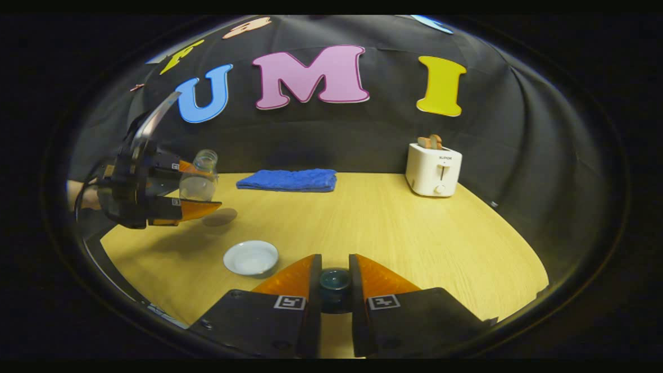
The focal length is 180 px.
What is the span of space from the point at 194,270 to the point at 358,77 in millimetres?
741

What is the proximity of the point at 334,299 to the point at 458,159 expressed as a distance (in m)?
0.52

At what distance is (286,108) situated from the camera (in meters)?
0.59

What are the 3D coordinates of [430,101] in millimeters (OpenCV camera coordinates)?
(349, -347, 501)

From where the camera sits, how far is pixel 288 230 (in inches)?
15.10

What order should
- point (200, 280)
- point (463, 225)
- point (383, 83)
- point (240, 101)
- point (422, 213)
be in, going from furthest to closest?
1. point (240, 101)
2. point (383, 83)
3. point (422, 213)
4. point (463, 225)
5. point (200, 280)

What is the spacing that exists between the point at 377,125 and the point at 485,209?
1.601ft

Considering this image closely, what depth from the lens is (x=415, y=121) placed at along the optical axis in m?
0.56

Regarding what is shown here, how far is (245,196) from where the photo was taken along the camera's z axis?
1.873 ft

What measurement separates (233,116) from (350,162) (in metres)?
0.54

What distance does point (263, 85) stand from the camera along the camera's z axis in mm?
535

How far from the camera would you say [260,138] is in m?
0.67

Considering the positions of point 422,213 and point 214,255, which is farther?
point 422,213

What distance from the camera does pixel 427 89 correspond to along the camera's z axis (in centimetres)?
47.5

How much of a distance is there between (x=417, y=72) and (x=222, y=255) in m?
0.81

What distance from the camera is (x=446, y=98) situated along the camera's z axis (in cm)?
47.6

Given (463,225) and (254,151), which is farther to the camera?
(254,151)

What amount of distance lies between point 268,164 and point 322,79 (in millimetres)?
453

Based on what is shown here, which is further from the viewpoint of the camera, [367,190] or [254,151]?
[254,151]

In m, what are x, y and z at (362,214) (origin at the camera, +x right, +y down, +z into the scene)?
(0.076, 0.080, 0.436)

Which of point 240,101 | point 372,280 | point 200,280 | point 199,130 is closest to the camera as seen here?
point 372,280

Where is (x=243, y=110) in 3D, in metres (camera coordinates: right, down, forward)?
(-0.355, -0.346, 0.600)

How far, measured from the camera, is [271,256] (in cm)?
25.0
